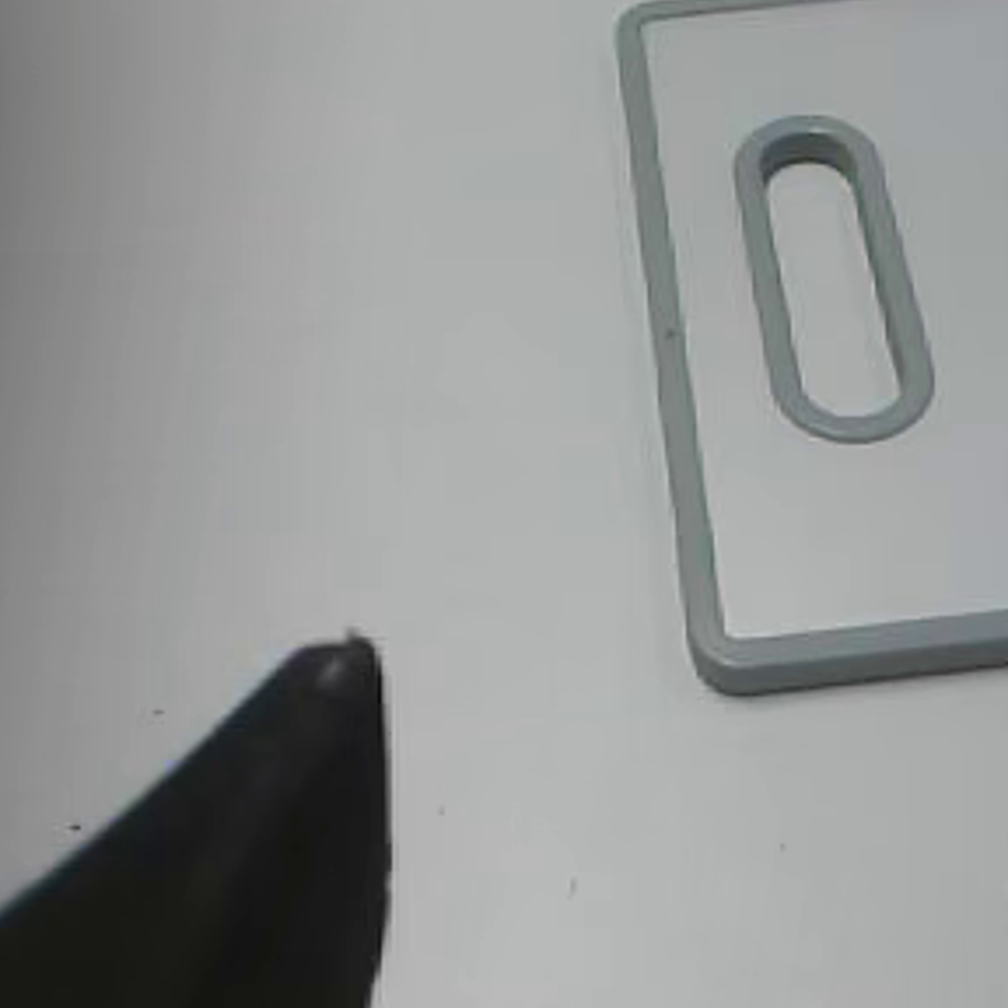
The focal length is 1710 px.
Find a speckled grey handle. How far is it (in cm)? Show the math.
Pixel: (782, 141)
Endpoints: (755, 294), (903, 265)
Span in the image = √((903 - 755)² + (294 - 265)²) = 151 px
Physical span ≈ 3.9 cm
Distance = focal length · physical span / span in the image = 1710 · 3.9 / 151 = 44.2 cm
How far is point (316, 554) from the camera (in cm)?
40.0
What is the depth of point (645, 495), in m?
0.407
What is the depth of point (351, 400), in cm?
42.9
